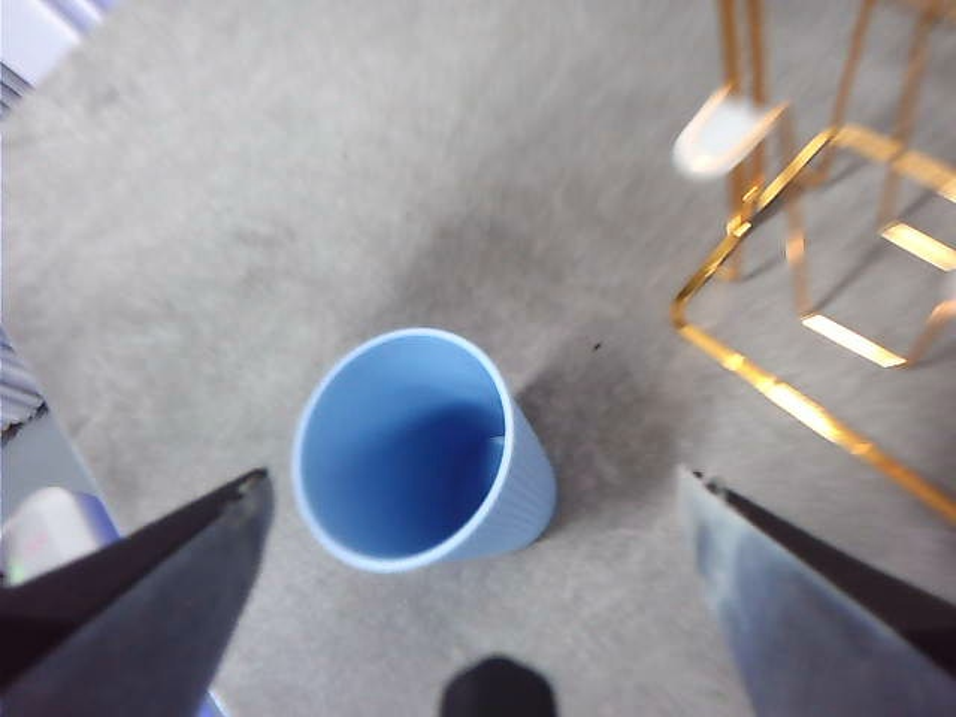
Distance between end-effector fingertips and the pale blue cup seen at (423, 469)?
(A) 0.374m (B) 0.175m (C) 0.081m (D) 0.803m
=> B
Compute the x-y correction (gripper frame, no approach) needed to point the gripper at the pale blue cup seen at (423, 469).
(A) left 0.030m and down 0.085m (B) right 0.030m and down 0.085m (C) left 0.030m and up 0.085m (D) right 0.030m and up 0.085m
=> A
